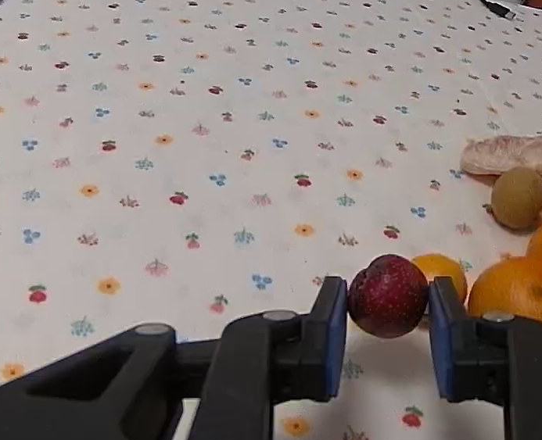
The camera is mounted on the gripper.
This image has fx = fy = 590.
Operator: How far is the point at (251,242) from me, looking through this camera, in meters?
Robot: ~0.226 meters.
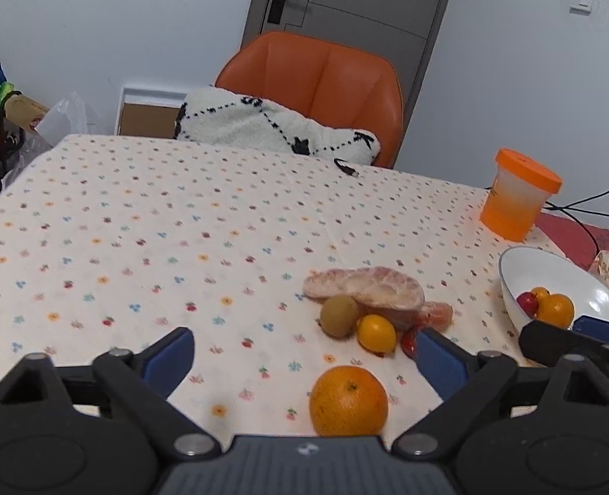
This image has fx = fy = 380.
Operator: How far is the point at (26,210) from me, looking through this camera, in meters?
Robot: ~0.276 meters.
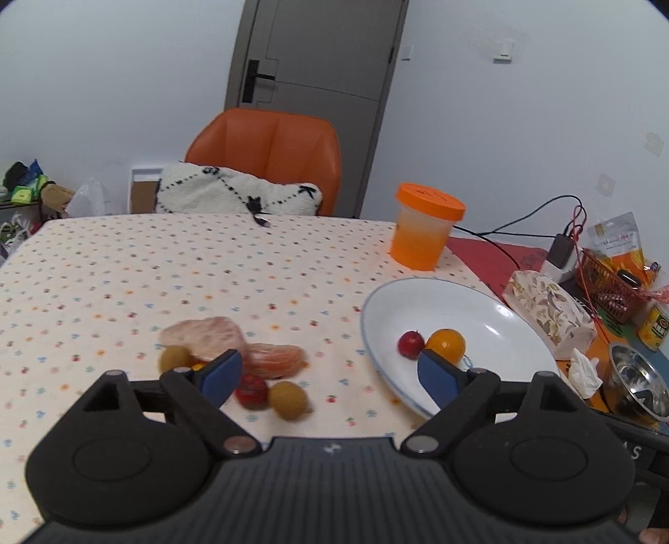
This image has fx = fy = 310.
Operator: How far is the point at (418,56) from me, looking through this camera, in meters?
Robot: ~1.260 meters.
